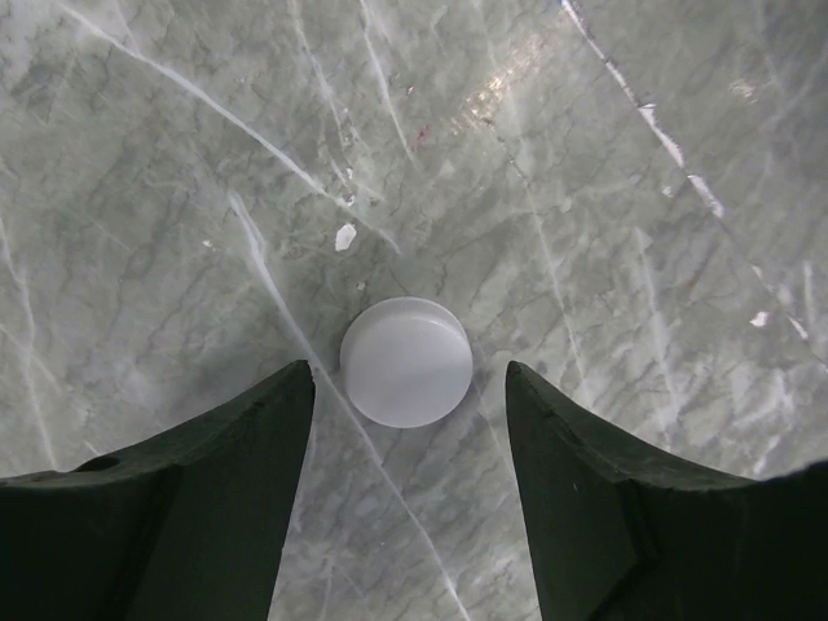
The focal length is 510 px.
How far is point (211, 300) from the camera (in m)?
0.147
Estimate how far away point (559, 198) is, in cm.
14.8
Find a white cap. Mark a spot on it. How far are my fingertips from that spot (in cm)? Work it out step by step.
Where the fingertips would meet: at (405, 370), depth ≈ 14.9 cm
White cap: at (406, 352), depth ≈ 15.5 cm
Forward = object depth - fingertip depth = 15.5 - 14.9 = 0.6 cm
Right of the fingertips ≈ 0.0 cm
Down from the fingertips ≈ -0.5 cm
Straight-line distance = √(forward² + right² + down²) = √(0.6² + 0.0² + (-0.5)²) = 0.8 cm
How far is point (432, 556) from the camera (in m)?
0.195
